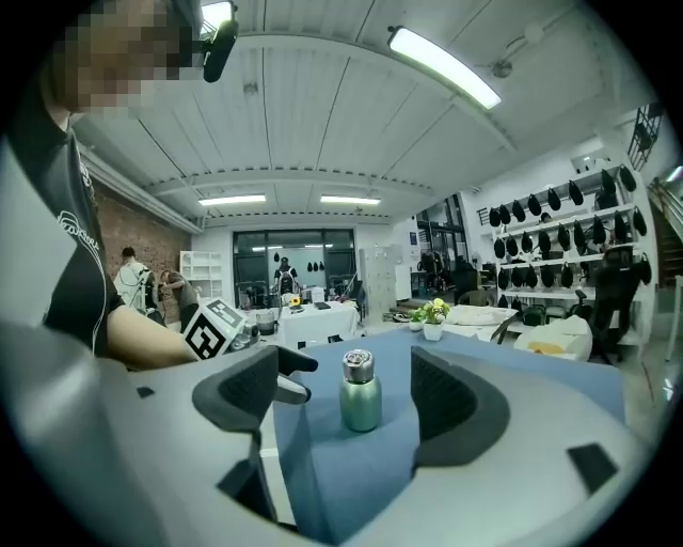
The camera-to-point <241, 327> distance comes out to 20.9 cm.
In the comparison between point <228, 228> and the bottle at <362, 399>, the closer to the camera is the bottle at <362, 399>.
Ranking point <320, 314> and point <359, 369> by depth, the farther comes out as point <320, 314>.
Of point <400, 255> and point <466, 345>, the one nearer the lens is point <466, 345>.
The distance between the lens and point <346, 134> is 168.9 cm.
